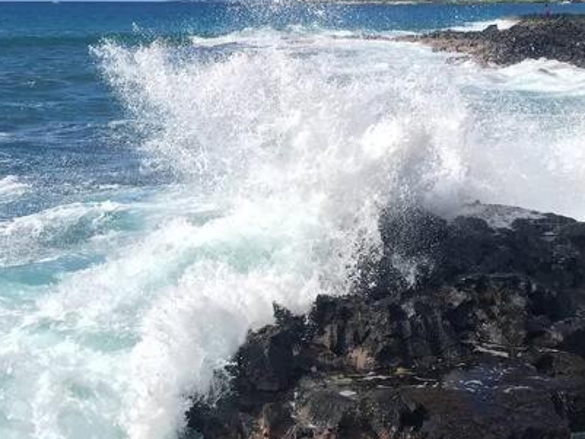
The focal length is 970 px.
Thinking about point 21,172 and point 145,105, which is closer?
point 21,172

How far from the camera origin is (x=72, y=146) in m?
26.5

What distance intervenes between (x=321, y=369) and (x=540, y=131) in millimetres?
14143

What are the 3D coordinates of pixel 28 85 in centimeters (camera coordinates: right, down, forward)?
(-1181, -604, 4342)

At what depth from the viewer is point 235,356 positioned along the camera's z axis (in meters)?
11.0

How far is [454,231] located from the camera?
43.7 ft

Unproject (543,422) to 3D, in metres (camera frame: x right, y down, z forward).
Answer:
(2.30, 1.85, 8.90)

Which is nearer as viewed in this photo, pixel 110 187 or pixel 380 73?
pixel 110 187

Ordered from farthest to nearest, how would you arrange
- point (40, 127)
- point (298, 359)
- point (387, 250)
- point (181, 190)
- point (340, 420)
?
point (40, 127)
point (181, 190)
point (387, 250)
point (298, 359)
point (340, 420)

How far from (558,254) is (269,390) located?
480 centimetres

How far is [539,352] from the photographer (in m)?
10.7

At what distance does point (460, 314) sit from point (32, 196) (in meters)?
11.2

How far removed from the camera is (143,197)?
753 inches

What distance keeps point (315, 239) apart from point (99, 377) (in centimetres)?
400

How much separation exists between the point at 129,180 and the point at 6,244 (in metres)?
5.45

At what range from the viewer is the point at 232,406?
33.1 feet

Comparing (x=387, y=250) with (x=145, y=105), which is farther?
(x=145, y=105)

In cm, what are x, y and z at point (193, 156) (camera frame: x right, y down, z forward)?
(-229, -147, 2246)

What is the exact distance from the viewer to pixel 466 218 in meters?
13.7

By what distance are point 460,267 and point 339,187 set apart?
110 inches

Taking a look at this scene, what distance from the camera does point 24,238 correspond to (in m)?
16.3

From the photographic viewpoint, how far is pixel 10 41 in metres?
74.6

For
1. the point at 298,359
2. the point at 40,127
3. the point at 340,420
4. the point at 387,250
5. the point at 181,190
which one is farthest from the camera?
the point at 40,127
